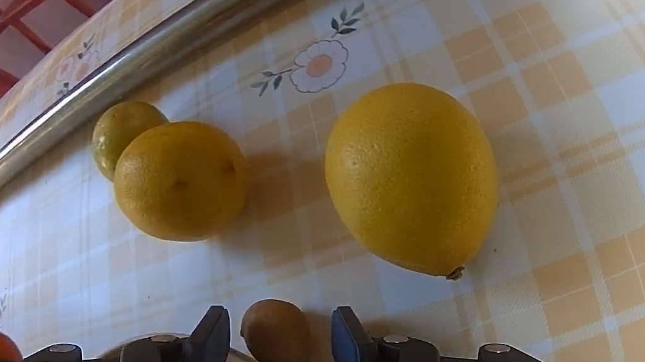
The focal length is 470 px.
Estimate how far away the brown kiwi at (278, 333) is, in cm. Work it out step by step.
Actual size ≈ 2.7 cm
Edges: (240, 324), (309, 341)
Size in pixels = √((309 - 240)² + (341 - 324)²) = 71 px
Depth = focal length · actual size / size in pixels = 470 · 2.7 / 71 = 17.9 cm
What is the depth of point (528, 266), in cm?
14.3
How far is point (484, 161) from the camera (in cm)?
12.6
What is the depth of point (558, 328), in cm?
13.2
